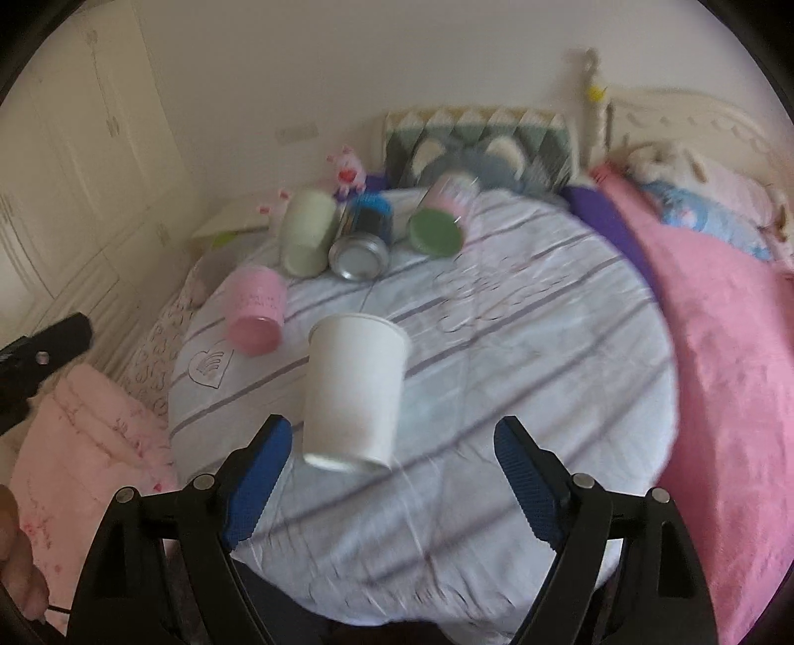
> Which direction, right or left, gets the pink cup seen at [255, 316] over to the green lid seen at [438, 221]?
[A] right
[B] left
A
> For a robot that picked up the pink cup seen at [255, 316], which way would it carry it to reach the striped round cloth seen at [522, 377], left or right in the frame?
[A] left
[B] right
B
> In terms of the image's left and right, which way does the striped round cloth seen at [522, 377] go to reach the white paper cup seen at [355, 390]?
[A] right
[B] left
B
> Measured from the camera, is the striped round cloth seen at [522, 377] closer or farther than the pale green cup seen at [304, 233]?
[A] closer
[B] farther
A
